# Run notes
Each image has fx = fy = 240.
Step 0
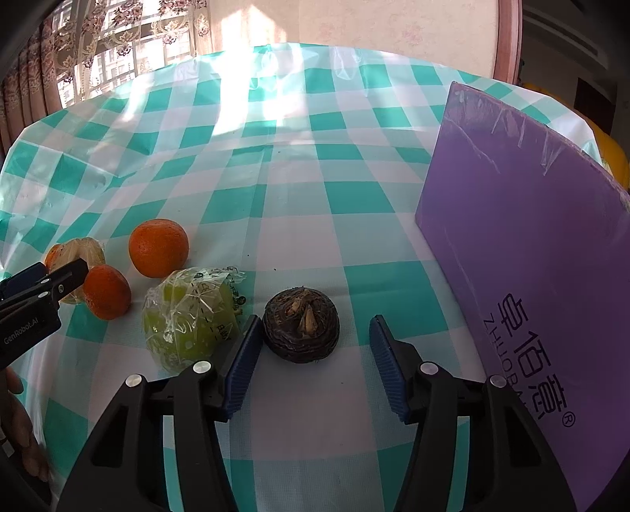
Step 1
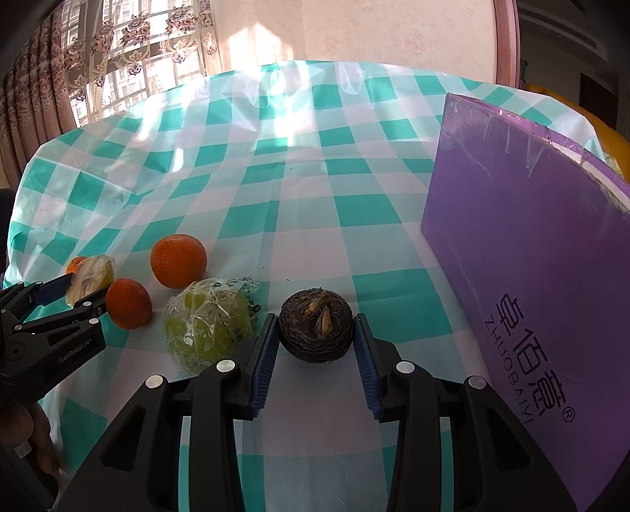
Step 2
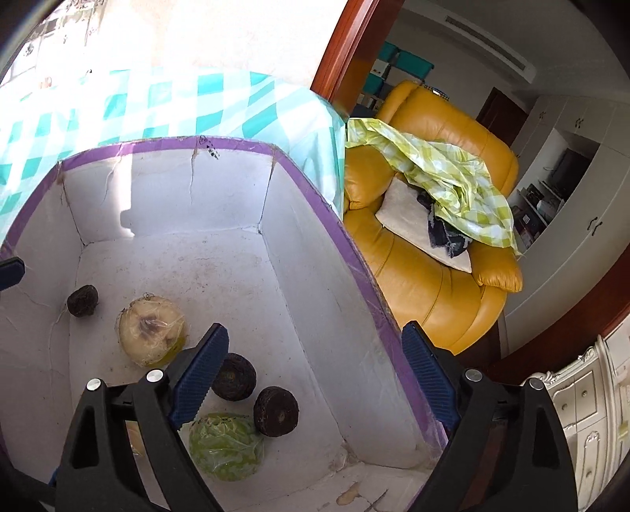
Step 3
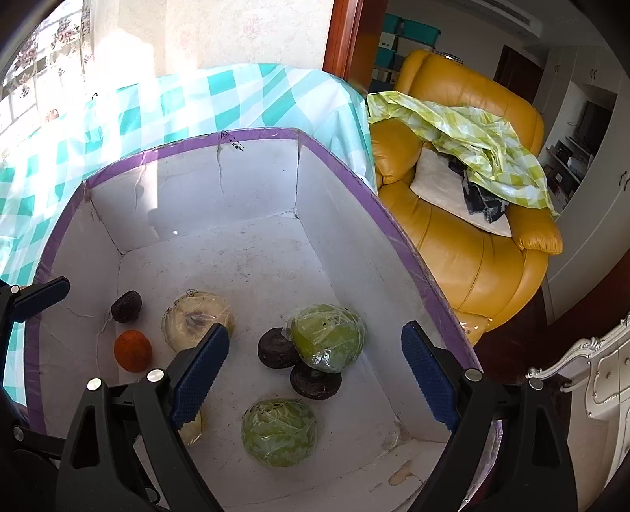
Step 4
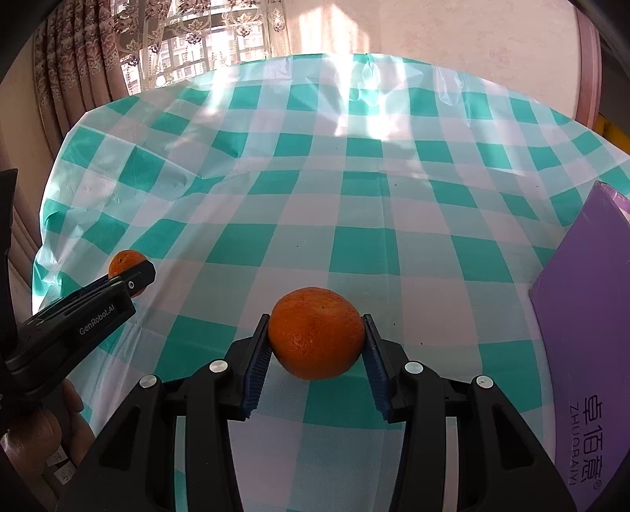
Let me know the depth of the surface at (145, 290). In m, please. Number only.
0.188
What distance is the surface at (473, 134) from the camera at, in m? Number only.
0.317
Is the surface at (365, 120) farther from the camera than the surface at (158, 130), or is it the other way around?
surface at (365, 120)
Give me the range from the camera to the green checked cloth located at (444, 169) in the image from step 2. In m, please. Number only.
0.806
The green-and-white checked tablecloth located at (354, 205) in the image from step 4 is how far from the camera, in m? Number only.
0.250
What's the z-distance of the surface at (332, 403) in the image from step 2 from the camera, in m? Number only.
0.184
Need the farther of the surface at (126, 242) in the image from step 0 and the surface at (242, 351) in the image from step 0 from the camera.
surface at (126, 242) in the image from step 0
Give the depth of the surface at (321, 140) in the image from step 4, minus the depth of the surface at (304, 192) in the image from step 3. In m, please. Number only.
0.107
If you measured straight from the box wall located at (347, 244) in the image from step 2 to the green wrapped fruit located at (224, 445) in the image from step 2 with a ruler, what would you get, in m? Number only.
0.163
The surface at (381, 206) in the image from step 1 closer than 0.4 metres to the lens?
yes
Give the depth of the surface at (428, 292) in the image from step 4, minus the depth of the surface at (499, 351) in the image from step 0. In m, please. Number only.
0.082
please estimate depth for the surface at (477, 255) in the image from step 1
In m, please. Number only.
0.114
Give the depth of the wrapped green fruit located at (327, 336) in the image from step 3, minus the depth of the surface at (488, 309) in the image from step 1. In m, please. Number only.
0.064
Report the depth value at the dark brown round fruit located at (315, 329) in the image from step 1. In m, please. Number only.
0.106
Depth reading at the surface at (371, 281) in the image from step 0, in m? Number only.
0.151
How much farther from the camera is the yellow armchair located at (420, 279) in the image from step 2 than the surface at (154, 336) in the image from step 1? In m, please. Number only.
0.606
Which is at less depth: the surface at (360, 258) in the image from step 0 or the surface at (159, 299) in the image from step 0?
surface at (159, 299) in the image from step 0
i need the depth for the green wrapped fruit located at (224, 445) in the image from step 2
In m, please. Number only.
0.118
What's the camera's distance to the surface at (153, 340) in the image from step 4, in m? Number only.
0.153
